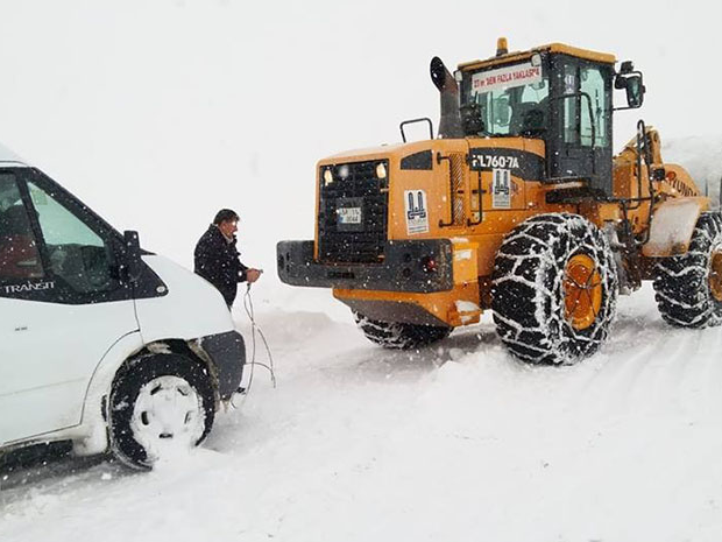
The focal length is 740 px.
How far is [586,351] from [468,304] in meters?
1.14

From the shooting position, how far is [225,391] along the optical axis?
4947 mm

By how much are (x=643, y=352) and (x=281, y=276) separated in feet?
11.3

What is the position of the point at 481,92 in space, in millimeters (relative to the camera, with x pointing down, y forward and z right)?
(-1787, 7390, 1209)

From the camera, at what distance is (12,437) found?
13.3ft

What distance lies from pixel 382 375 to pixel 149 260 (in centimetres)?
261

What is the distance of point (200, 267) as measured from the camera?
6885 mm

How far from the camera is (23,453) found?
15.3 ft

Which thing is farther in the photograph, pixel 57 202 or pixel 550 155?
pixel 550 155

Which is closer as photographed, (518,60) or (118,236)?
(118,236)

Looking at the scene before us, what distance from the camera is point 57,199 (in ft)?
14.2

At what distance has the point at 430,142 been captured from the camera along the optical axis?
6215 mm

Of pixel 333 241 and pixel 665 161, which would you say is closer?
pixel 333 241

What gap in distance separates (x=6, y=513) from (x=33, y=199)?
170cm

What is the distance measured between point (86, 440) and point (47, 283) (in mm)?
941

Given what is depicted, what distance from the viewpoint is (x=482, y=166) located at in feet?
21.1

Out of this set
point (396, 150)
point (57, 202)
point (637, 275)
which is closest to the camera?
point (57, 202)

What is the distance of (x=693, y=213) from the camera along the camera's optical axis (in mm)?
7835

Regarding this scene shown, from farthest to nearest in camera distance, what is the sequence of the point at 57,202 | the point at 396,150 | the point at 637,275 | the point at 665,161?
the point at 665,161 > the point at 637,275 > the point at 396,150 > the point at 57,202

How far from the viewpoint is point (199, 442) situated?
4736 mm

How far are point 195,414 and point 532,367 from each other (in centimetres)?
292

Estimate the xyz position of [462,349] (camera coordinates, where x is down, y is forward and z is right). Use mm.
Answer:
(775, 7322, 1012)

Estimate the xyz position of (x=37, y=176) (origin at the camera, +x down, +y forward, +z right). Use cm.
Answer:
(-54, 430, -185)
